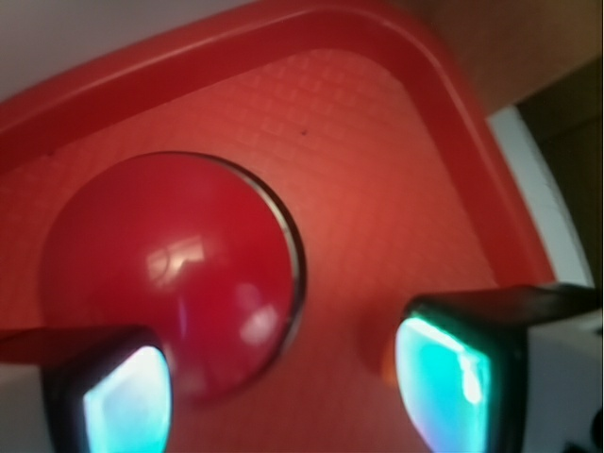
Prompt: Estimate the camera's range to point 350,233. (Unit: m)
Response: about 0.125 meters

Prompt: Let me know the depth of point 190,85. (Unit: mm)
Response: about 119 millimeters

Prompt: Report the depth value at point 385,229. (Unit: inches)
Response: about 5.0 inches

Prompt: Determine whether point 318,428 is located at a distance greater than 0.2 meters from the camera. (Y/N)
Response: N

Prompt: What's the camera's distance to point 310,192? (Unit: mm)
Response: about 124 millimeters

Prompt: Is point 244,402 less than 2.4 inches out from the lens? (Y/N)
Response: N

